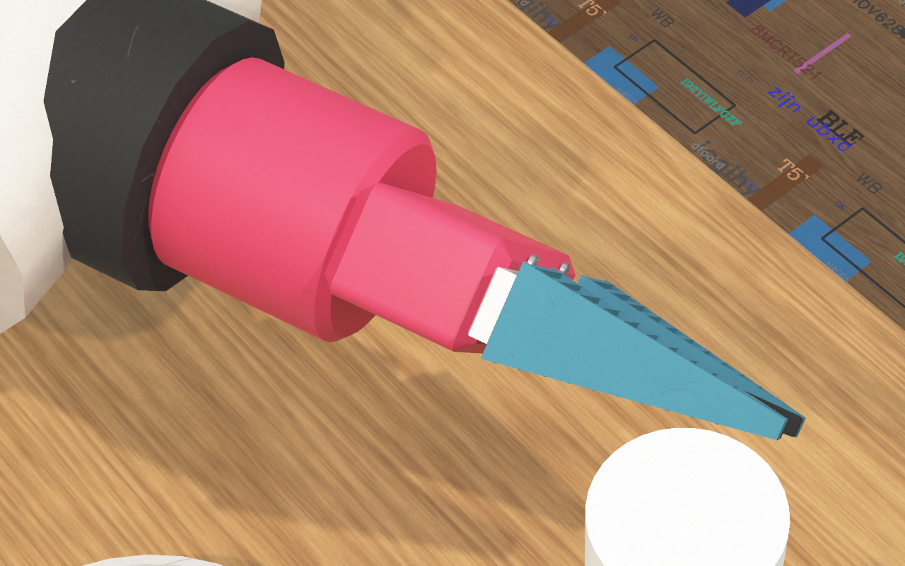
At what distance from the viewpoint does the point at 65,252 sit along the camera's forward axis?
23.00 inches

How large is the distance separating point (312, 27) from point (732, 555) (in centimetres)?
50.3

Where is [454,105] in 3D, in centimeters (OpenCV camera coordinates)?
(0.1, -6.3, 76.6)

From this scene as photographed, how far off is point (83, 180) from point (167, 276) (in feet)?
0.162

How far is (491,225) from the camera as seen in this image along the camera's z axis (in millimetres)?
570

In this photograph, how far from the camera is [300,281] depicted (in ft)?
1.812

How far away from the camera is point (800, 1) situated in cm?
204.6

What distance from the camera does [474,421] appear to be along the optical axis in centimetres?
68.7

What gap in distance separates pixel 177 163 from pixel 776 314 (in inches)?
9.22

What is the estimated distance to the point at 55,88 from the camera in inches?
22.02

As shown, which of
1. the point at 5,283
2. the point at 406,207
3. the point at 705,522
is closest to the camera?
the point at 705,522

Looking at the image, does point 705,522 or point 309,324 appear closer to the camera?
point 705,522

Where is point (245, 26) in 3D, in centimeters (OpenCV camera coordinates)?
(-5.5, -6.8, 57.6)

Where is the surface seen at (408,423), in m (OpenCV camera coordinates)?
(-0.014, 0.045, 0.688)

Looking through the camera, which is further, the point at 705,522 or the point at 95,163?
the point at 95,163

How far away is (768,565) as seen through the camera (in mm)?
313

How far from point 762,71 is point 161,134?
58.70 inches

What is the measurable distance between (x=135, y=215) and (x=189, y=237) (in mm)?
15

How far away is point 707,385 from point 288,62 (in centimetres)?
30.6

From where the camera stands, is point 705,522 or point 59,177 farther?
point 59,177

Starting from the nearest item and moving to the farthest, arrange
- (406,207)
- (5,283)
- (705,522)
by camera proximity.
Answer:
(705,522), (406,207), (5,283)

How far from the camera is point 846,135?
1.946 m

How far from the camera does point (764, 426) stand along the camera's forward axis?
0.522 metres
